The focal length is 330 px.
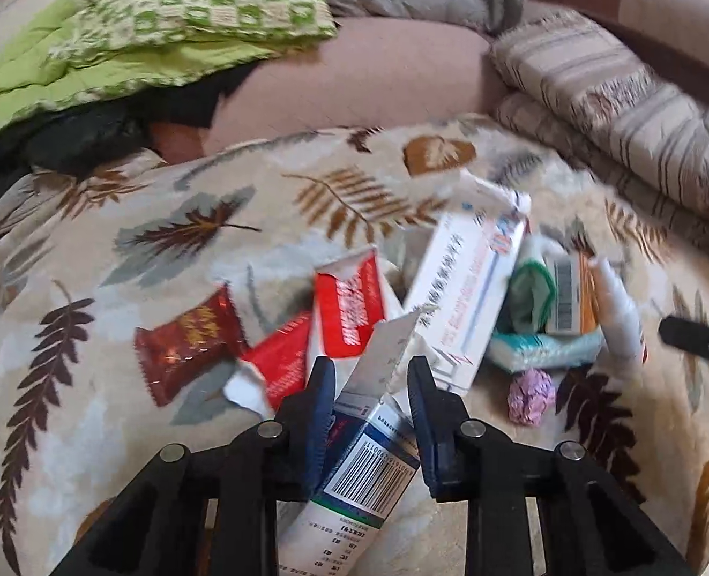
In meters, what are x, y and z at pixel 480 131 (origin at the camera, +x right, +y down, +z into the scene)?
(0.222, -0.280, 0.510)

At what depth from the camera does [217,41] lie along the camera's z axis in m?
0.34

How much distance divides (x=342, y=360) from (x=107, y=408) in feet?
0.49

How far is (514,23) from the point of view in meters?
0.55

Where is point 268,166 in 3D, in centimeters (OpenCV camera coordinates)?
(-10.4, -14.4, 36.6)

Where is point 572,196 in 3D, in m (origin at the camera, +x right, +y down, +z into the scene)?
(0.275, -0.116, 0.340)

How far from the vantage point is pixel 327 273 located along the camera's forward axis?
0.20 meters

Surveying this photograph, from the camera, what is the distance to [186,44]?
32.5 centimetres

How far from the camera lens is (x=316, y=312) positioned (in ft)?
0.59

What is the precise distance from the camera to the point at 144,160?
0.39 metres

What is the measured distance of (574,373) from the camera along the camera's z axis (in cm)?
18.2

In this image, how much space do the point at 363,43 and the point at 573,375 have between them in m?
0.56

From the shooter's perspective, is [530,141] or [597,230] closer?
[597,230]

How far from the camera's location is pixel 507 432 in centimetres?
15.7

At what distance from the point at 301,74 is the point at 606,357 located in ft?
1.73

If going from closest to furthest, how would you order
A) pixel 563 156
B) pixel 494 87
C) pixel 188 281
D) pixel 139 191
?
pixel 188 281 → pixel 139 191 → pixel 563 156 → pixel 494 87

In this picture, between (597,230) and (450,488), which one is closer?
(450,488)

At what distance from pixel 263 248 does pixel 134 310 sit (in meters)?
0.11

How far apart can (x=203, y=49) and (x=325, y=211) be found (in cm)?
33.3

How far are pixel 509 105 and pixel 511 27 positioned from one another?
0.31 metres

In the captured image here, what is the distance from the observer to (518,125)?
521 mm

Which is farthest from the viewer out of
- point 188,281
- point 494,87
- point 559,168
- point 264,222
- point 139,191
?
point 494,87
